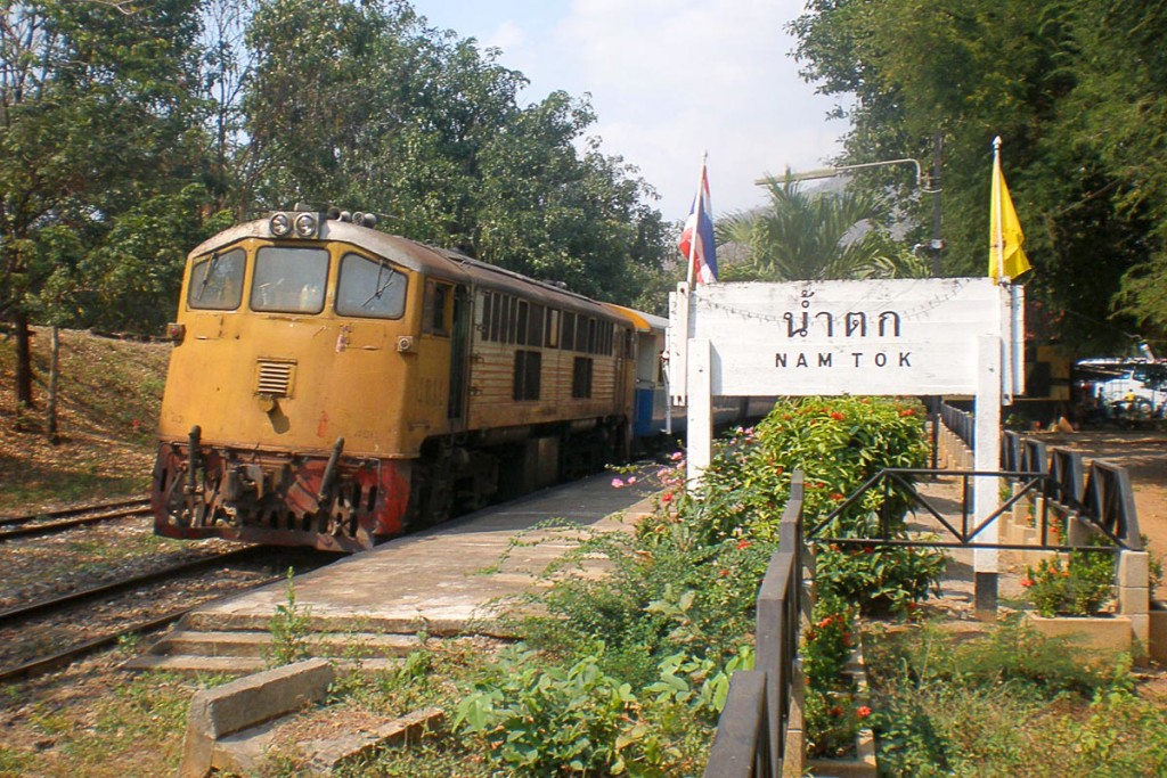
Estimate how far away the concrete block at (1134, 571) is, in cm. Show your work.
Edges: (1132, 550), (1132, 587)
Physical size ≈ 22.6 cm
Apparent size = 587 - 550 = 37 px
Focal length ≈ 1190 px
Distance from the camera = focal length · physical size / apparent size = 1190 · 22.6 / 37 = 726.9 cm
